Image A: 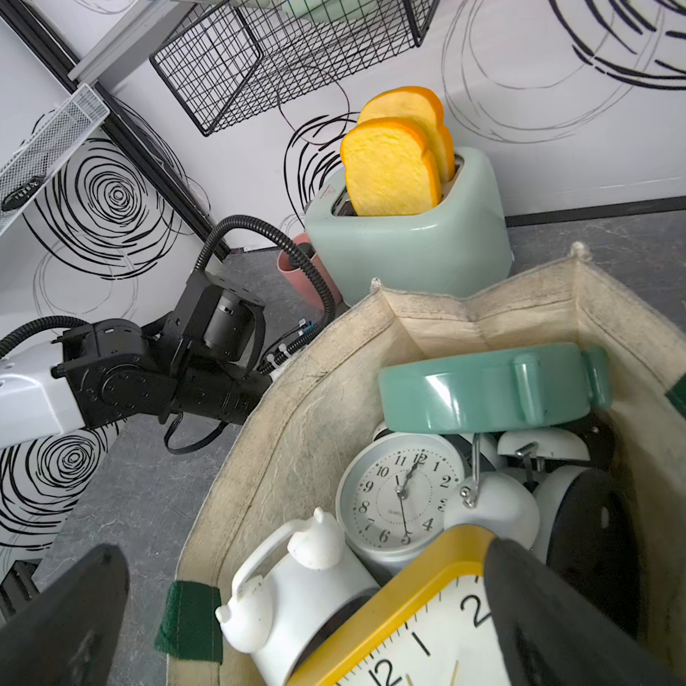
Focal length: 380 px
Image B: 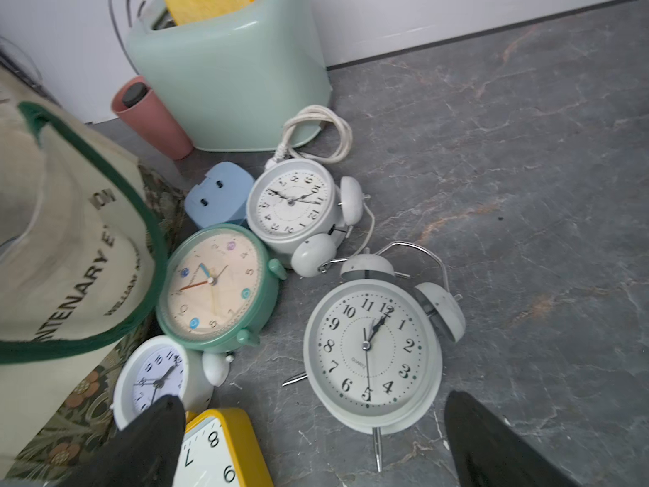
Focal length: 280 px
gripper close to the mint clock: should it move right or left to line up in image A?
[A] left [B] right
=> B
